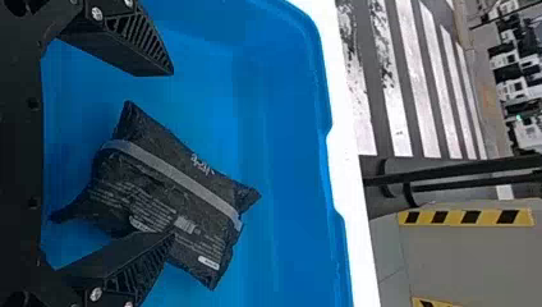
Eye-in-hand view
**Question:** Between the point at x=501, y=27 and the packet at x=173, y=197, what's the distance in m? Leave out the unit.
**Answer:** 9.99

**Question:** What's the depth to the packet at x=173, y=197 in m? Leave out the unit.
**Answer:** 0.19

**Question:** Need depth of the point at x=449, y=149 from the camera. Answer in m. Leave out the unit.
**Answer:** 3.57

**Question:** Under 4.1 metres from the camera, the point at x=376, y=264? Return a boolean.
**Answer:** True

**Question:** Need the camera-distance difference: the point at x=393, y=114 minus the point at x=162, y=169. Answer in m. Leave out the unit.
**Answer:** 2.32

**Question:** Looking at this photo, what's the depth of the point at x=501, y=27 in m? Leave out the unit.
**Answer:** 7.35

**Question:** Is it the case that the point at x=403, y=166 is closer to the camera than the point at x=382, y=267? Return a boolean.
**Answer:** False

